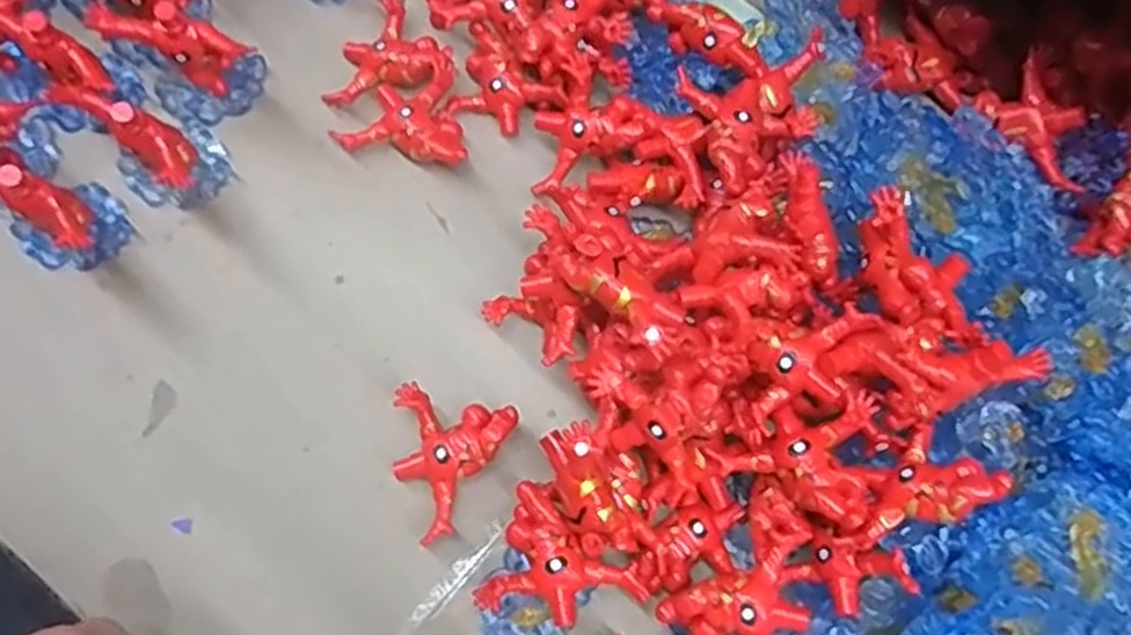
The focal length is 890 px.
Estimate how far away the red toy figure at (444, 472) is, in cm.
28.8
